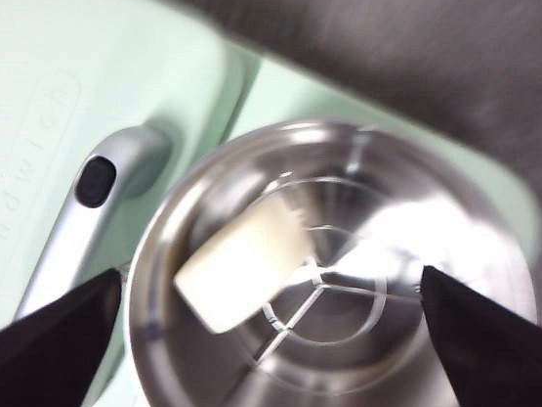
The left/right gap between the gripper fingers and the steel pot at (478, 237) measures 7 cm to the right.
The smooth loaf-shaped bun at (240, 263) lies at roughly 18 cm from the camera.
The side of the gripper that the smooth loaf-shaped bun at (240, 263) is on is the left.
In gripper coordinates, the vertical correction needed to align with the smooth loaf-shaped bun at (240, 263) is 3 cm down.
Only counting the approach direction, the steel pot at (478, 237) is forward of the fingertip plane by 3 cm.
